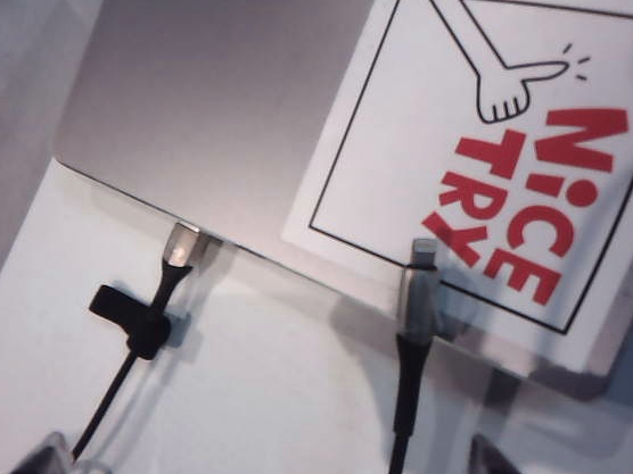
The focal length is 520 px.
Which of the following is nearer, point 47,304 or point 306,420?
point 306,420

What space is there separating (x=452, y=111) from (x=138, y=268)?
0.479ft

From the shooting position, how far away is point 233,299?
0.638 ft

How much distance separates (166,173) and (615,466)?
0.543ft

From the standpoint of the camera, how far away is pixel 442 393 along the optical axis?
151 mm

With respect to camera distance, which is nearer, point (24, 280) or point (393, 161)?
point (393, 161)

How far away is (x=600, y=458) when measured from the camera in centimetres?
12.9

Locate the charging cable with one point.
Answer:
(402,410)

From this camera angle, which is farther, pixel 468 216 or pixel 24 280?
pixel 24 280

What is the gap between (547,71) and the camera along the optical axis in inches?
5.27

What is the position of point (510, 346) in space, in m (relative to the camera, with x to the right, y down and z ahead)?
(0.047, 0.027, 0.126)

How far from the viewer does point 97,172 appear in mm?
211

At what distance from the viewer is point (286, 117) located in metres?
0.170

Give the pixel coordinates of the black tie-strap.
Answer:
(132, 321)

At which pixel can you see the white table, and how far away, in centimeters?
(268, 410), 17.9 centimeters

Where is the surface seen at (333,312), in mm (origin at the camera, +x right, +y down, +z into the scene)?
(6, 25, 174)

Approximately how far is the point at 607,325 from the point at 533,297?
16mm

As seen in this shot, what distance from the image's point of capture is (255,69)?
0.180 m

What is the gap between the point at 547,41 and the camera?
13.5 cm

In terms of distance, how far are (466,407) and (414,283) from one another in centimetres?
4.5
